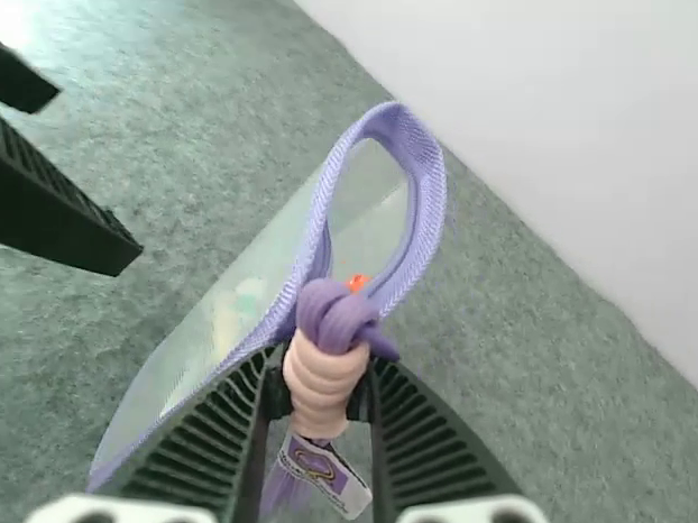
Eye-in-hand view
### How far do you reckon the purple knot at x=336, y=314 is from the surface at x=300, y=150?
Roughly 371 mm

### What's the distance from my viewpoint to the surface at x=181, y=318?
Roughly 336 mm

### So how far away from us is the purple knot at x=336, y=314 in this picture?
Roughly 107 mm

### Please estimate how far the surface at x=181, y=318 lies from the surface at x=56, y=99.
Roughly 199 mm

